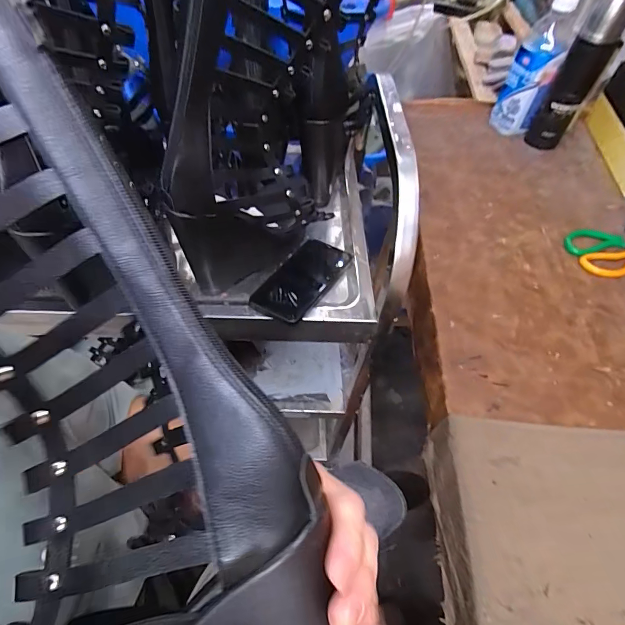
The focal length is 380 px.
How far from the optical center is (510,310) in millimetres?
590

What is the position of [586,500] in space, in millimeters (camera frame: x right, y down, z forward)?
(294, 207, 416)

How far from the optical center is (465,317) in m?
0.57

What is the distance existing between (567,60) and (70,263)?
0.94 metres

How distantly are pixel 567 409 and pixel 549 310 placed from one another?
0.16m

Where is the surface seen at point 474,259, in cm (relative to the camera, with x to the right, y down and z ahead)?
(25.6, -7.7, 65.8)

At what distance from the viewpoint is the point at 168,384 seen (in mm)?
164

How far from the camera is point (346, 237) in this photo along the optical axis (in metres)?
0.61

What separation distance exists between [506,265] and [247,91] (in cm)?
47.3

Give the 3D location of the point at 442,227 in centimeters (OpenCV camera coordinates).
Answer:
(21.6, -13.6, 69.6)

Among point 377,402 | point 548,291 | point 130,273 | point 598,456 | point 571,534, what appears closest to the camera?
point 130,273

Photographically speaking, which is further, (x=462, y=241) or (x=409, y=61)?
(x=409, y=61)

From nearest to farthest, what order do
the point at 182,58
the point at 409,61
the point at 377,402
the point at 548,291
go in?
the point at 182,58 → the point at 548,291 → the point at 377,402 → the point at 409,61

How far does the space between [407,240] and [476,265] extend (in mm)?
226

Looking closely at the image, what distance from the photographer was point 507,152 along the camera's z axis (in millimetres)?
877

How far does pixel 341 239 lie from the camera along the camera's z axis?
2.016ft

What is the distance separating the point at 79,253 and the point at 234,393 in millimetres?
90

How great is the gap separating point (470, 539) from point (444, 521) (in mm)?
49

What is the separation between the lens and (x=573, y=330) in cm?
57.4

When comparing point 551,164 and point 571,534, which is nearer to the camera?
point 571,534

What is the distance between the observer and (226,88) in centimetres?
38.3

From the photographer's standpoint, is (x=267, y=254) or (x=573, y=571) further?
(x=267, y=254)

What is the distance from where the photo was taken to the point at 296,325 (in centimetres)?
50.8
